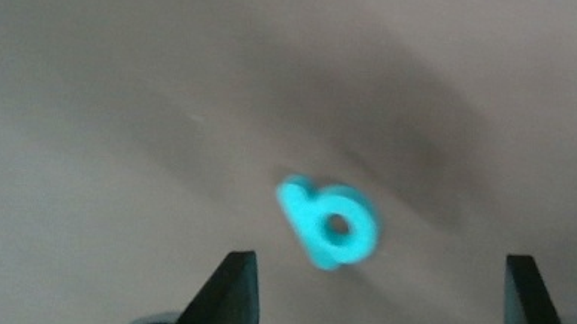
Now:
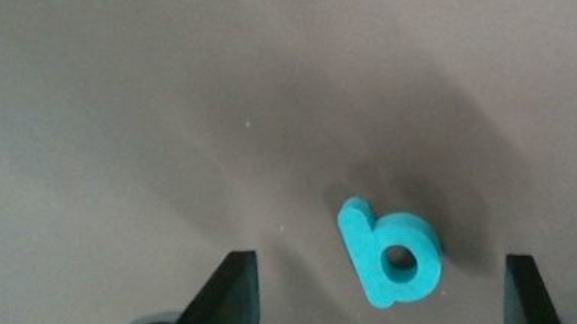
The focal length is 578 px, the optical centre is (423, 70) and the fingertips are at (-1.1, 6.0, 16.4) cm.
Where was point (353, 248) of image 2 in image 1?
[293, 218]
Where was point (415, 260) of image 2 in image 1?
[353, 226]
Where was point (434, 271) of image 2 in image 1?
[373, 235]
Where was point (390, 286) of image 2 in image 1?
[331, 249]
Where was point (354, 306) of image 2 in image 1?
[298, 268]
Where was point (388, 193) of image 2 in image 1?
[332, 167]
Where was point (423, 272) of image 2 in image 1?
[362, 236]
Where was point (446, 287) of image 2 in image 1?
[387, 248]
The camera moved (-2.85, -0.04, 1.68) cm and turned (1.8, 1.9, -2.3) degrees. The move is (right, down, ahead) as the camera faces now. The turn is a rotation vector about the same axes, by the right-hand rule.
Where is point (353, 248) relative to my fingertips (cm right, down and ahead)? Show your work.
Same point in image 1: (293, 218)
Lens distortion: small
Without the rotation = (293, 218) rotated by (-1.8, -1.9, 2.3) degrees = (265, 233)
Parallax in x = 265 - 353 = -88 px
Pixels from centre = 265 - 423 = -158 px
Depth = (focal length * move right - pixels from centre * move ahead) / parallax = (578 * (-2.85) - (-158) * 1.68) / (-88) = (-1647.3 - (-265.44)) / (-88) = -1381.86 / (-88) = 15.7 cm
Right of the camera = (x - centre x) * depth / focal length = (353 - 423) * 15.7 / 578 = -1.9 cm
Down from the camera = (y - centre y) * depth / focal length = (248 - 70) * 15.7 / 578 = 4.8 cm
From the fingertips = (right, down, depth) - fingertips = (-1.9, 4.8, 15.7) - (-1.1, 6.0, 16.4) = (-0.8, -1.2, -0.7) cm
Between the fingers? maybe
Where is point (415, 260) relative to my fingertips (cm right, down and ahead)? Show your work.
Same point in image 1: (353, 226)
Lens distortion: small
Without the rotation = (353, 226) rotated by (-1.8, -1.9, 2.3) degrees = (326, 243)
Parallax in x = 326 - 415 = -89 px
Pixels from centre = 326 - 423 = -97 px
Depth = (focal length * move right - pixels from centre * move ahead) / parallax = (578 * (-2.85) - (-97) * 1.68) / (-89) = (-1647.3 - (-162.96)) / (-89) = -1484.34 / (-89) = 16.7 cm
Right of the camera = (x - centre x) * depth / focal length = (415 - 423) * 16.7 / 578 = -0.2 cm
Down from the camera = (y - centre y) * depth / focal length = (260 - 70) * 16.7 / 578 = 5.5 cm
From the fingertips = (right, down, depth) - fingertips = (-0.2, 5.5, 16.7) - (-1.1, 6.0, 16.4) = (0.9, -0.5, 0.3) cm
Between the fingers? yes
